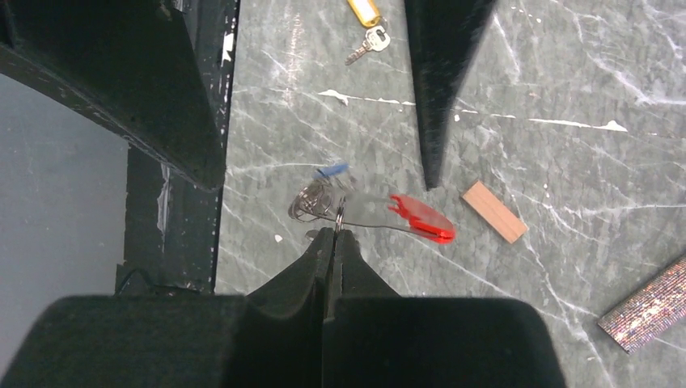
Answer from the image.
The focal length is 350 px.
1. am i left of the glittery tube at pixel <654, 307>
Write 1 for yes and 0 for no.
1
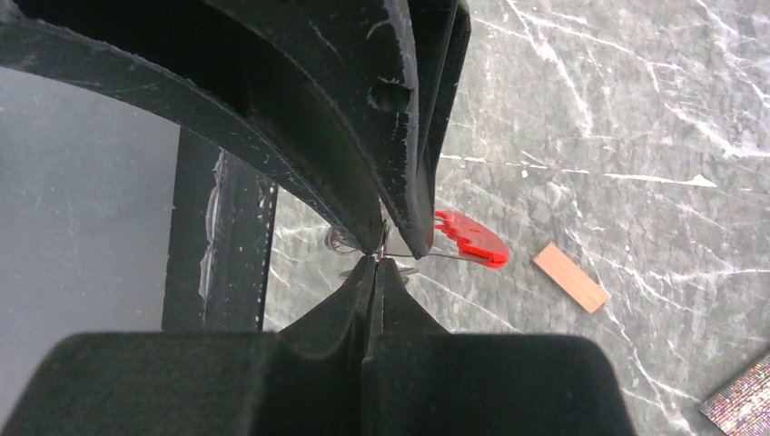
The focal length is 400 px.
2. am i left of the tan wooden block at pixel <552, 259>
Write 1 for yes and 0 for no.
1
